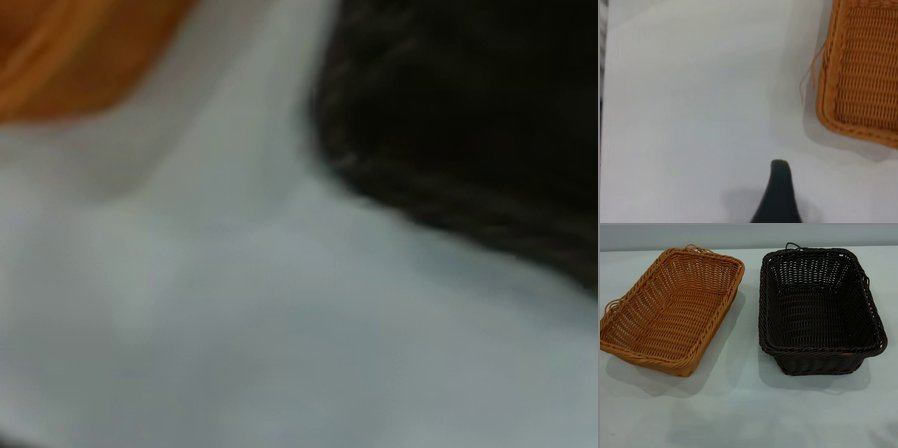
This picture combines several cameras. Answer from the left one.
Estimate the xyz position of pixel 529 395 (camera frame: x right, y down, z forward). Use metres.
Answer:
(0.083, 0.062, 0.456)

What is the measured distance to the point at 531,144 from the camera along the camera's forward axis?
47.8 cm

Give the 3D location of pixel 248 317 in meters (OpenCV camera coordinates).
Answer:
(-0.020, 0.037, 0.506)

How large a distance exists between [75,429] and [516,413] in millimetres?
180

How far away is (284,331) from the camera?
1.638 feet

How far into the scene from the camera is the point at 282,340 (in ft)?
1.635

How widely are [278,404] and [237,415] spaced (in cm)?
1.7

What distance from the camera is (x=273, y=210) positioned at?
516mm

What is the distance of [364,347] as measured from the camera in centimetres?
48.5

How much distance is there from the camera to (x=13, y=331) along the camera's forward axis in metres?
0.543

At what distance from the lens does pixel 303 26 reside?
53.7 centimetres

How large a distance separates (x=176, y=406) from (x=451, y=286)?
119mm

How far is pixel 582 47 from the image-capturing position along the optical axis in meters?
0.483

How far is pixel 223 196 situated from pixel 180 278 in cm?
3.8

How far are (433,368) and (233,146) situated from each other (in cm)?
12.9

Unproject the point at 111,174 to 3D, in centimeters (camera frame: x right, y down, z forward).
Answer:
(-7.9, -2.1, 54.9)

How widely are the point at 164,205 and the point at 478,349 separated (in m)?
0.149

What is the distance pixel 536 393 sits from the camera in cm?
45.6
